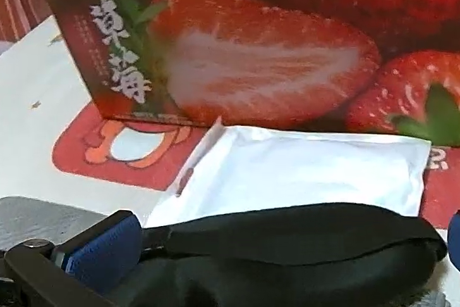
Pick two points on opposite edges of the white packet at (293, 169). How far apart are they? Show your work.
Real size: about 15.7 cm
Edge pixels: (177, 174), (426, 164)
Size in pixels = sqrt((426 - 177)^2 + (174 - 164)^2) = 249 px
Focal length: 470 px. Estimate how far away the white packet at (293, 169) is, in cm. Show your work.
Depth = focal length * real size / size in pixels = 470 * 15.7 / 249 = 29.6 cm
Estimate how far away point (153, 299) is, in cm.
16.8
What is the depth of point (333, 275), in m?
0.189
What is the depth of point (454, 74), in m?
0.250
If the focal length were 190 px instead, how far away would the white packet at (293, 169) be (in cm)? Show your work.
Depth = focal length * real size / size in pixels = 190 * 15.7 / 249 = 12.0 cm
